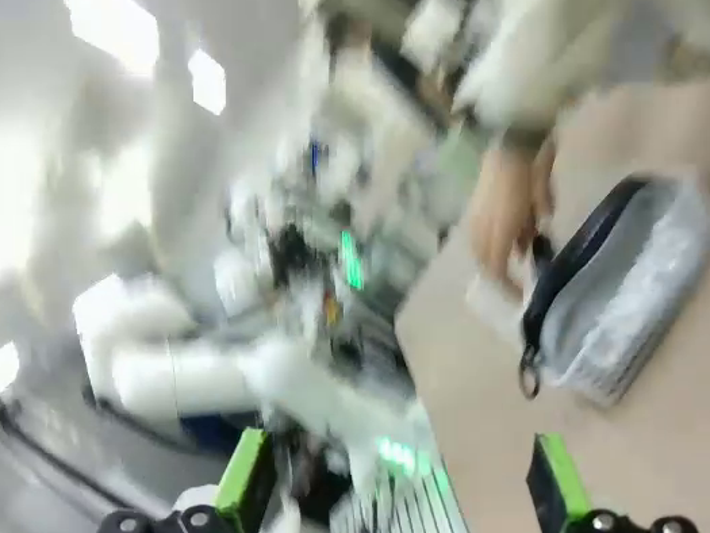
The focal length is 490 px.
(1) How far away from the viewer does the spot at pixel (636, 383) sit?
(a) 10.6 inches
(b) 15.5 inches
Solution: (b)
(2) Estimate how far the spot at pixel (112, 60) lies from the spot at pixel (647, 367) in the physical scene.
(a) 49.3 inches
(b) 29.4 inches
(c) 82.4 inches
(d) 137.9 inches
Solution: (d)
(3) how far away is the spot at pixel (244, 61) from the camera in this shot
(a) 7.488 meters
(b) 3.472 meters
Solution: (b)
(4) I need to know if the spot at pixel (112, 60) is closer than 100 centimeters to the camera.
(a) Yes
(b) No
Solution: (b)
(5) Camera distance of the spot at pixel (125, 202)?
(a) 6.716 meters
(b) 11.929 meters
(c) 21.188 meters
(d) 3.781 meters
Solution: (d)
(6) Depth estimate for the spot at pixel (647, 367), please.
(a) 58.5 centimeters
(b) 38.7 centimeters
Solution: (b)
